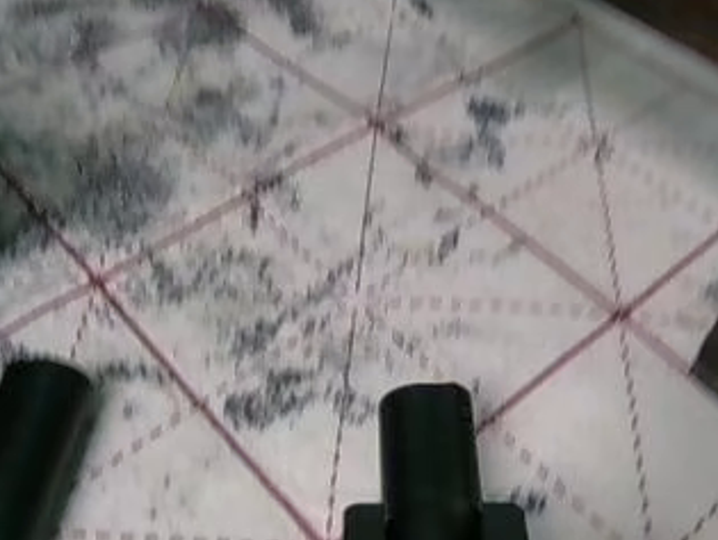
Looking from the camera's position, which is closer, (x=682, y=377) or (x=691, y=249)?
(x=682, y=377)

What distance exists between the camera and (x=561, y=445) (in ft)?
0.688

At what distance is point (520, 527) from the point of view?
15.8cm

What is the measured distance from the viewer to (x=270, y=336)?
23.2cm

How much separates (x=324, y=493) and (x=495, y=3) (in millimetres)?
207

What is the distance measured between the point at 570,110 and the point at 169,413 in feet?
0.526

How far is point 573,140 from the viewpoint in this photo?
0.917 ft

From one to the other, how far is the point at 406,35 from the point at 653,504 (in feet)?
0.614

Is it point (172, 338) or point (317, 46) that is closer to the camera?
point (172, 338)

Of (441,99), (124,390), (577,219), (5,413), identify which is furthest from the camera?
(441,99)

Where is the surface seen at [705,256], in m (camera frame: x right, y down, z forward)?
(0.097, -0.004, 0.247)

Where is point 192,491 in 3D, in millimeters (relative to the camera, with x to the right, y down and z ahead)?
(-37, 50, 204)

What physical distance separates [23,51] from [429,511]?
0.233 metres

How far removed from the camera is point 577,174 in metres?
0.269

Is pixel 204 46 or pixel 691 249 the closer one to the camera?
pixel 691 249

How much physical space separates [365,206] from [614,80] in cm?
10.3

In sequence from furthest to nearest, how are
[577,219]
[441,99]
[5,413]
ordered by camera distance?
[441,99] > [577,219] > [5,413]

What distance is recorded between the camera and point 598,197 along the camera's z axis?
26.2 centimetres

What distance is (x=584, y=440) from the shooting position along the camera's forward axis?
21.0 centimetres

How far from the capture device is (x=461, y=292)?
0.786 feet

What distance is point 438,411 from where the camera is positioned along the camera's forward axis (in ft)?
0.565

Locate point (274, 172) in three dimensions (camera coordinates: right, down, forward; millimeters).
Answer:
(-25, -30, 272)

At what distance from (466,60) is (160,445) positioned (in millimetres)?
170
